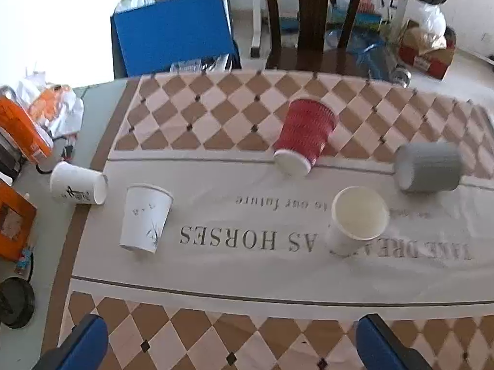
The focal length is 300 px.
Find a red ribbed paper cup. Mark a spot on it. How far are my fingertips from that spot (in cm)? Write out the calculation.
Where the fingertips would meet: at (229, 306), depth ≈ 13.1 cm
Red ribbed paper cup: at (308, 124), depth ≈ 43.9 cm
Ahead = object depth - fingertip depth = 43.9 - 13.1 = 30.8 cm
Right of the fingertips ≈ 12.2 cm
Down from the fingertips ≈ -19.5 cm
Total distance = √(ahead² + right² + down²) = √(30.8² + 12.2² + (-19.5)²) = 38.4 cm
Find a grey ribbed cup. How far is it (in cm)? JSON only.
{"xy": [423, 166], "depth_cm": 39.0}
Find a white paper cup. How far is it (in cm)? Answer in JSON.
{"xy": [360, 212], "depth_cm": 36.7}
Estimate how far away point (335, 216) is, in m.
0.358
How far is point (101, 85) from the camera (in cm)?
64.8
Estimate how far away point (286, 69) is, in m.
1.093
